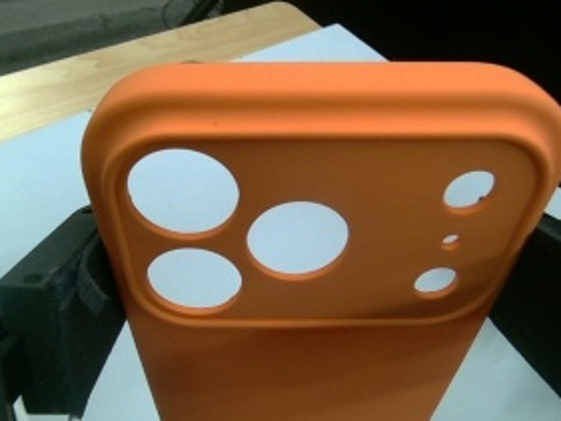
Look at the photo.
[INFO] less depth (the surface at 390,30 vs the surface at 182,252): The surface at 182,252.
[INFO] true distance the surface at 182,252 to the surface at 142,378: 100 millimetres.
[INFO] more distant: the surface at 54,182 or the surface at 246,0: The surface at 246,0.
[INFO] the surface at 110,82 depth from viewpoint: 459 millimetres.
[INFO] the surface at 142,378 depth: 274 millimetres.
